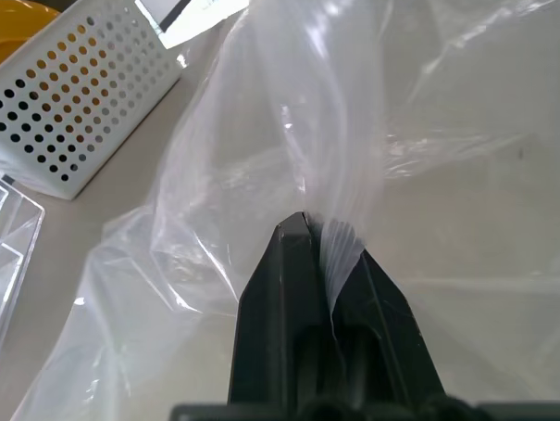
Determine whether the spot at pixel (x=43, y=235) is located at a distance greater than 1 m from the camera. Return a boolean.
false
Tell me the distance from the camera to the white perforated basket @ (x=74, y=106).
about 0.43 m
Estimate how far from the lens the spot at pixel (x=20, y=64) is.
about 0.38 m
If you measured straight from the white perforated basket @ (x=74, y=106) to the spot at pixel (x=20, y=64) with a ruler, what would you get?
about 0.06 m
